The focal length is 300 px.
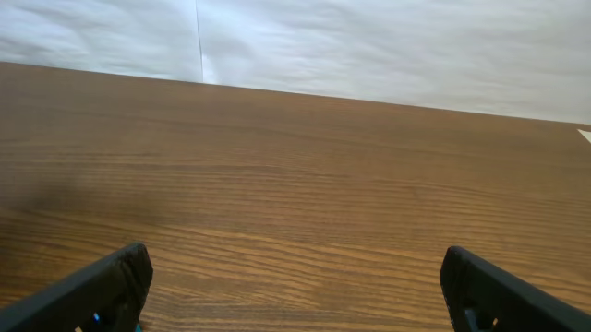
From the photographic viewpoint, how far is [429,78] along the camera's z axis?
23.16 inches

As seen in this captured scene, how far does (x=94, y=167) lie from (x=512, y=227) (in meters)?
0.520

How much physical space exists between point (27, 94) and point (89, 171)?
292 mm

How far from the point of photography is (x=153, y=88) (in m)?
0.590

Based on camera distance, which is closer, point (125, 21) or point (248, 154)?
point (248, 154)

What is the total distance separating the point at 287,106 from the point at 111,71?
39.0 centimetres

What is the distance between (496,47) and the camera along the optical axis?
1.786 feet

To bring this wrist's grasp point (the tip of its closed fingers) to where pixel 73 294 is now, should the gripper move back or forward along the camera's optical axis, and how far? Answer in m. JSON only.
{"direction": "back", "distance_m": 0.031}

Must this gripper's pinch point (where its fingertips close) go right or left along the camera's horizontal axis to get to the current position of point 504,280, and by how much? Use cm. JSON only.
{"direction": "right", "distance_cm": 5.2}

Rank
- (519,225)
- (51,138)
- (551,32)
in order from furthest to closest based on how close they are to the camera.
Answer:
(551,32)
(51,138)
(519,225)

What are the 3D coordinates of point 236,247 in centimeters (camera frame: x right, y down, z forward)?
(-5.7, 7.8, 30.1)

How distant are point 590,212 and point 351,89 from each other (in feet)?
1.351

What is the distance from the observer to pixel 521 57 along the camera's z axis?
55.2 centimetres

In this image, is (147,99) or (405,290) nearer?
(405,290)

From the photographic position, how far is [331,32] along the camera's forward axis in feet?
1.813

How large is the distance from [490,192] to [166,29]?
61.3 cm

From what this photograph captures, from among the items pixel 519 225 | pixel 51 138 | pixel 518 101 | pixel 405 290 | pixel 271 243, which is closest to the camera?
pixel 405 290

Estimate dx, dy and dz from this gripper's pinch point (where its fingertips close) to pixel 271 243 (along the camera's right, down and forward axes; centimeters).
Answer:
(-2.3, 4.6, 20.8)

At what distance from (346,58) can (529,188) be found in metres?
0.367

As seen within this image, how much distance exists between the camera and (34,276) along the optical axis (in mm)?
259

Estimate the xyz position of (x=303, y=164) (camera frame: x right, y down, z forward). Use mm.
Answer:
(13, -6, 426)

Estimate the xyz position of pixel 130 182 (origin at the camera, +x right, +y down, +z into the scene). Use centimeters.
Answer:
(-20.0, 1.6, 36.9)

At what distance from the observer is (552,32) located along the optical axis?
52.3 centimetres

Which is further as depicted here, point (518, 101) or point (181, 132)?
point (518, 101)

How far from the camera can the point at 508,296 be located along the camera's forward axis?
0.070 m

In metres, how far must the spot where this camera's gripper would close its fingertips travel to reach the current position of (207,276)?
0.201

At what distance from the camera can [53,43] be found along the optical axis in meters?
0.609
